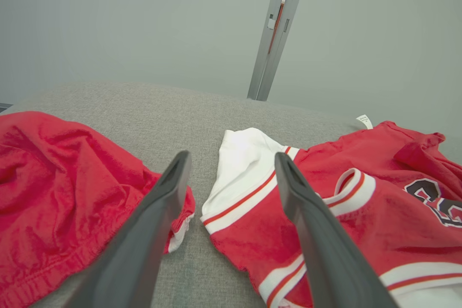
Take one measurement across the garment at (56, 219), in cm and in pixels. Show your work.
Physical size ≈ 12.7 cm
Edges: (56, 117), (56, 288)
Size in pixels = 288 - 117 = 171 px
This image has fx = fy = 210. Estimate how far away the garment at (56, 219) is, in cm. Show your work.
Depth = focal length × physical size / size in pixels = 210 × 12.7 / 171 = 15.6 cm
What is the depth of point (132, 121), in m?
0.283
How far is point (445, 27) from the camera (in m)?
0.600
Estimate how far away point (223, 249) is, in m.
0.161
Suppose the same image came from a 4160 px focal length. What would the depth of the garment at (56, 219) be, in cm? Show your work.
Depth = focal length × physical size / size in pixels = 4160 × 12.7 / 171 = 309.0 cm
